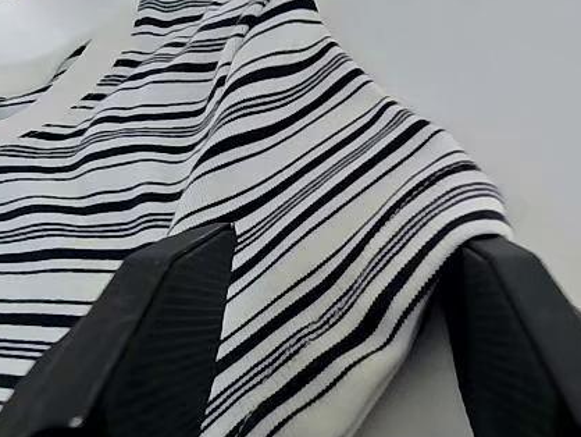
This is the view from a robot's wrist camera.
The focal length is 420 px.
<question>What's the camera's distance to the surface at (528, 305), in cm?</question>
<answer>5.8</answer>
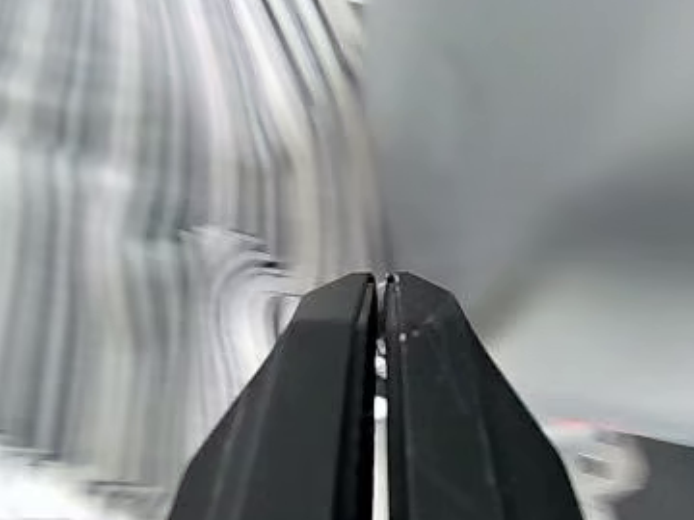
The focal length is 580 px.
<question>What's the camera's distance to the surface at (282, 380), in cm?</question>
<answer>6.8</answer>
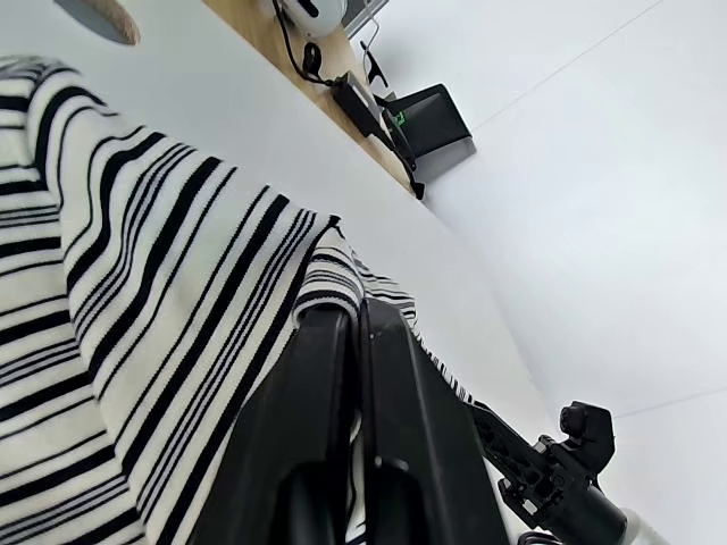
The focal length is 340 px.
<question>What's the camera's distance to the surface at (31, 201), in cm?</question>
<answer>11.4</answer>
